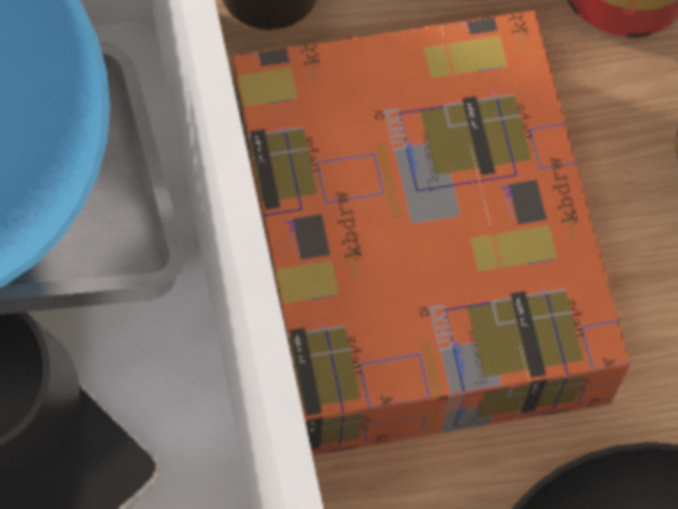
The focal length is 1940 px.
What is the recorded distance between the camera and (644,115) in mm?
1013

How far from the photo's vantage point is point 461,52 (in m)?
0.96

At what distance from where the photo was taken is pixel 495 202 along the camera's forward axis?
92.8cm

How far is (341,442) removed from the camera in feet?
3.01
